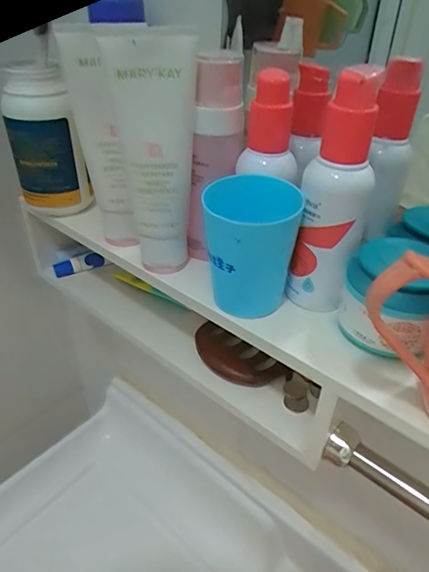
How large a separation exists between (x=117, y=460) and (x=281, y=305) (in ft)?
1.496

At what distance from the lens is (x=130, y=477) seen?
63.5 cm

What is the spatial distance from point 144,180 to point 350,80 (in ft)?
0.469

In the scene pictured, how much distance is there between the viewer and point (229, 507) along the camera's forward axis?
570mm

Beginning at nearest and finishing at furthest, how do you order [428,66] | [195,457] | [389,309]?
[389,309] → [195,457] → [428,66]

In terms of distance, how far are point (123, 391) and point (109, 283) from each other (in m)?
0.240

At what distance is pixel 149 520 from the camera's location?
601mm

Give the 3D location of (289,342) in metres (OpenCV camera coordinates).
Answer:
(0.050, 0.038, 0.290)

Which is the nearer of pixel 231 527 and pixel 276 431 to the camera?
pixel 276 431

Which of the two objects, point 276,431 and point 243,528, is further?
point 243,528

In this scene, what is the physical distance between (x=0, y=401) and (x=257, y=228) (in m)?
0.640

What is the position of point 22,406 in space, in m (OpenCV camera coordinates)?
(-0.330, 0.208, 0.755)

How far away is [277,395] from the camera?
357 millimetres

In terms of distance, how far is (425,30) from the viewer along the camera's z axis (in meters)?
1.535

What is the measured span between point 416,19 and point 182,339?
5.320 feet

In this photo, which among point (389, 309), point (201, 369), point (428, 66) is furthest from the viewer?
point (428, 66)

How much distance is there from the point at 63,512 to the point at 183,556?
0.177 m

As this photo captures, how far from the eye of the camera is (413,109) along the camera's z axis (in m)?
0.288

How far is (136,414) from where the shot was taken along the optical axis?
660 mm

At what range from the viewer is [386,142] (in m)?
0.283

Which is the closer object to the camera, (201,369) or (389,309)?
(389,309)

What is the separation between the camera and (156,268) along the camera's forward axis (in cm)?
34.3

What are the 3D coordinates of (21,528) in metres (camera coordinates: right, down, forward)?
(-0.257, 0.321, 0.581)
